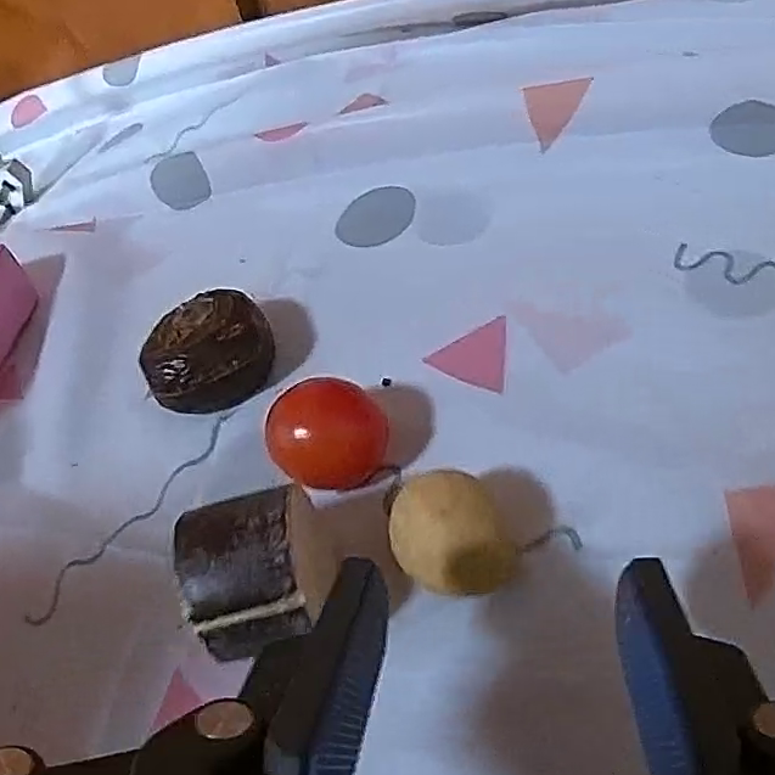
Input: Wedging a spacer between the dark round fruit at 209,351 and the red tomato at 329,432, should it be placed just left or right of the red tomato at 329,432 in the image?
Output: Left.
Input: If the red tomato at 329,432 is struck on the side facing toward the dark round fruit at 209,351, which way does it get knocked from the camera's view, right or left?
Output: Right.
